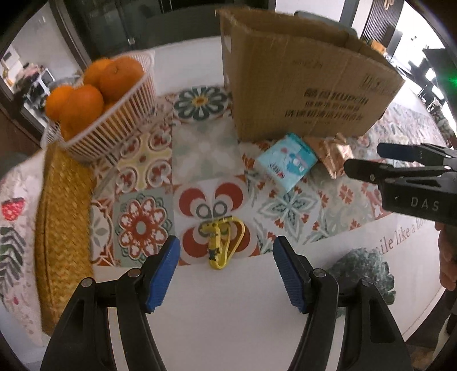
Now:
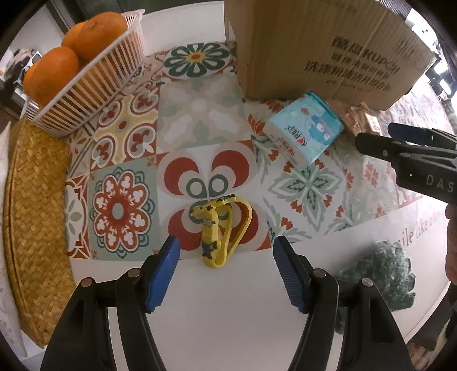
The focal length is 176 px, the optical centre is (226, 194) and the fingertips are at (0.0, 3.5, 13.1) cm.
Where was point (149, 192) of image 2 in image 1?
[167, 213]
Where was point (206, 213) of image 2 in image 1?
[211, 228]
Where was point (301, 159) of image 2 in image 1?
[281, 188]
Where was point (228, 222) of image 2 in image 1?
[228, 235]
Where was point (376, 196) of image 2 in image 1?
[351, 211]
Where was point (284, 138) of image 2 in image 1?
[267, 173]
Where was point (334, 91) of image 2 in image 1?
[311, 129]
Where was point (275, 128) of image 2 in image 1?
[261, 165]
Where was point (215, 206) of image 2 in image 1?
[218, 223]
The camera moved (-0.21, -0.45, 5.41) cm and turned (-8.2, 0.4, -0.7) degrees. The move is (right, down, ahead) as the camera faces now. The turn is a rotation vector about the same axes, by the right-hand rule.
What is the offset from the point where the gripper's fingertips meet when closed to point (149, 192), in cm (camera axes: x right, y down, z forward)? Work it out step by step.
In image 1: (167, 213)
Lens distortion: too large to triangulate
Depth by eye ≈ 15.3 cm
Right of the camera ≈ -7.1 cm
Down from the camera ≈ -0.2 cm
Offset = (right, down, depth) − fingertips = (-7.1, -0.2, 15.3) − (0.0, 3.5, 13.1) = (-7.1, -3.7, 2.2) cm
If I closed now, would that point be between the fingertips? no
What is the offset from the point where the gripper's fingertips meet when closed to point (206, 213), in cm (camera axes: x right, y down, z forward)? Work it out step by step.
In image 1: (211, 228)
Lens distortion: too large to triangulate
Depth by eye ≈ 12.7 cm
Right of the camera = (x − centre x) × depth / focal length = (206 − 226) × 12.7 / 176 = -1.4 cm
Down from the camera = (y − centre y) × depth / focal length = (213 − 194) × 12.7 / 176 = 1.4 cm
Offset = (right, down, depth) − fingertips = (-1.4, 1.4, 12.7) − (0.0, 3.5, 13.1) = (-1.4, -2.1, -0.4) cm
If I closed now, would that point be between the fingertips? no
